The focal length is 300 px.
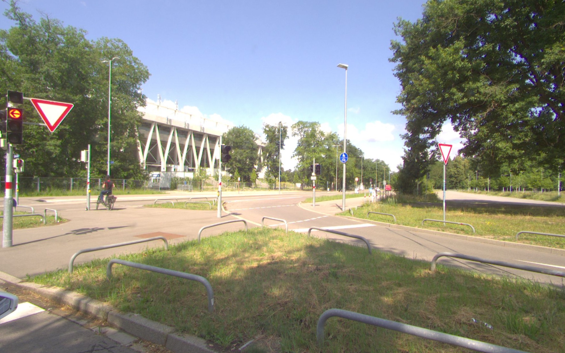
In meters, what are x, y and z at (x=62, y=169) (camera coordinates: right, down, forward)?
(-28.17, -0.91, 37.87)

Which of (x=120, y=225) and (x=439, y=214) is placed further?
(x=439, y=214)

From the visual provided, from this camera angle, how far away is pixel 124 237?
26.1 ft

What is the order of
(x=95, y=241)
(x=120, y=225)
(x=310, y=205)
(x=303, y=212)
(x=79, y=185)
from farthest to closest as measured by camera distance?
(x=79, y=185) > (x=310, y=205) > (x=303, y=212) > (x=120, y=225) > (x=95, y=241)

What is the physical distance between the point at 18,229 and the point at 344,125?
15696 millimetres

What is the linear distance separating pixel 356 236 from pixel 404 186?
92.9 ft

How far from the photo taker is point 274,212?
1678cm

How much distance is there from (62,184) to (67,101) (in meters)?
37.8

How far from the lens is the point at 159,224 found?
34.7ft

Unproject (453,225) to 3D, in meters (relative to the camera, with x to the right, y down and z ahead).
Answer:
(6.43, 1.78, 11.19)

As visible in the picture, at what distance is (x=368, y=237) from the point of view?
29.2 feet

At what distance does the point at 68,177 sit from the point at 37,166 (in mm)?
4735

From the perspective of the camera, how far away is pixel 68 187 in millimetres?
37817

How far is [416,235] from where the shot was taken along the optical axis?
31.5 ft

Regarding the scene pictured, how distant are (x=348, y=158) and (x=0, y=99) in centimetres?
4112

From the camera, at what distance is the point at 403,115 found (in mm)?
18693

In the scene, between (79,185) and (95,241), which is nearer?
(95,241)

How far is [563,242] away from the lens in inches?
320

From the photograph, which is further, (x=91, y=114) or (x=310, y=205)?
(x=91, y=114)

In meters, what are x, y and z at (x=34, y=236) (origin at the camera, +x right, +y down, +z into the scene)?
(-6.67, 1.56, 7.94)

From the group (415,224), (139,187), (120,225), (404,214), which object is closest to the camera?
(120,225)

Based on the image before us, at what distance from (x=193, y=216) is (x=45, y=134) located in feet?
125

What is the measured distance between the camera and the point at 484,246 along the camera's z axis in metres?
8.10
